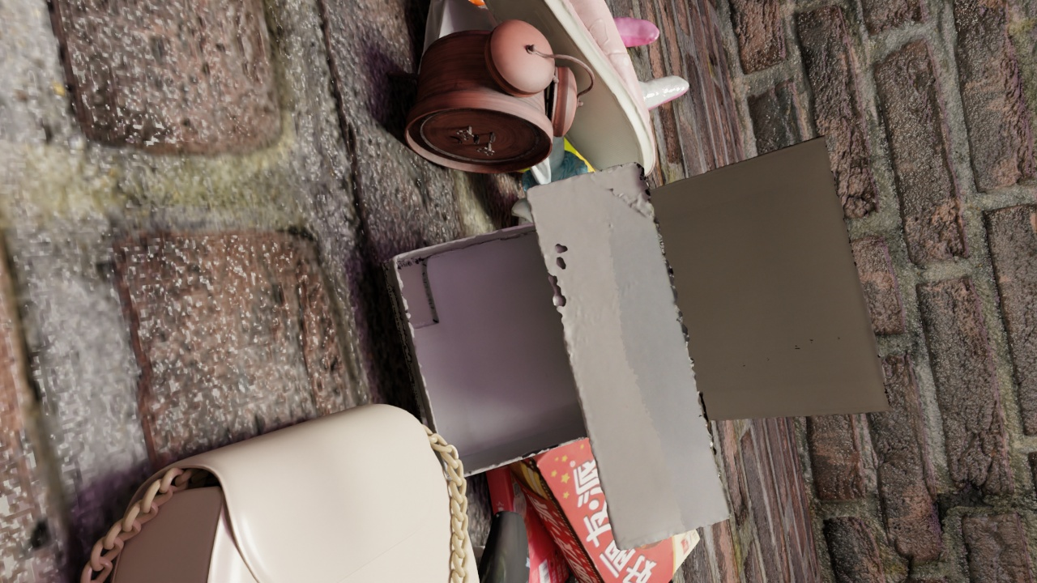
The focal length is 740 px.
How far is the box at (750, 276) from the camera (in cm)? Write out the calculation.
Edges: (416, 389), (892, 264)
Real size ≈ 32.8 cm
Apparent size = sqrt((892 - 416)^2 + (389 - 264)^2) = 492 px
Distance from the camera = focal length * real size / apparent size = 740 * 32.8 / 492 = 49.3 cm
